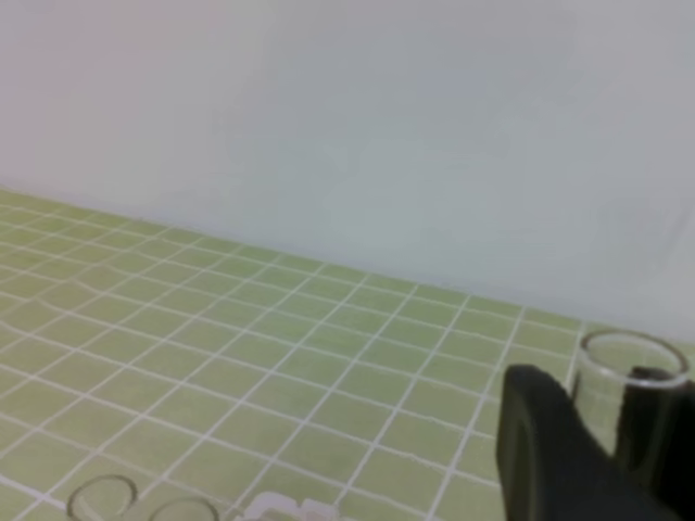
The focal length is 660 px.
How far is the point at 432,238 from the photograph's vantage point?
1.941ft

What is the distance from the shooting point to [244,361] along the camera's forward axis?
18.92 inches

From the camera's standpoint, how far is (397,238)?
1.992 feet

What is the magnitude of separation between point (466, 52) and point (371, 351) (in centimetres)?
24.3

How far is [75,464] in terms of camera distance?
1.245ft

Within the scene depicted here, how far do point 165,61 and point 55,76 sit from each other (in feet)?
0.536

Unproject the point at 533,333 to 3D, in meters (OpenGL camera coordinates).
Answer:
(0.157, -0.044, -0.528)

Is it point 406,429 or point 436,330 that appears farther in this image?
point 436,330

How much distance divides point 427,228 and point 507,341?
0.428 ft

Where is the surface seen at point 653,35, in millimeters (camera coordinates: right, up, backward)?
(217, 167, -455)

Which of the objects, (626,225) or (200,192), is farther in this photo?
(200,192)

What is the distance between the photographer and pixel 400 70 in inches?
21.42

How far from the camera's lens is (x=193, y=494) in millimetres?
359

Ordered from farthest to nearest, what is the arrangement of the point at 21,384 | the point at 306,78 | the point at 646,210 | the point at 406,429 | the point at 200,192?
the point at 200,192 → the point at 306,78 → the point at 646,210 → the point at 21,384 → the point at 406,429

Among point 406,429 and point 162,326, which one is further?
point 162,326

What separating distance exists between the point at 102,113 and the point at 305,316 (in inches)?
13.92

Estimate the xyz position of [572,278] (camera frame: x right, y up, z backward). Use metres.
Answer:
(0.196, 0.000, -0.549)

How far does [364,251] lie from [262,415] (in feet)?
0.805

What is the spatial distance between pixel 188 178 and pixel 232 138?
0.078 meters

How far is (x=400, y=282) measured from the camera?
60.7 cm

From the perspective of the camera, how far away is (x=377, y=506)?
35.5cm

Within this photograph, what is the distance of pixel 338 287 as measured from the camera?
1.958 ft

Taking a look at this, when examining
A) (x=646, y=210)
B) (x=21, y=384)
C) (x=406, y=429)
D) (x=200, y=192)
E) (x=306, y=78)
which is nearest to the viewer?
(x=406, y=429)
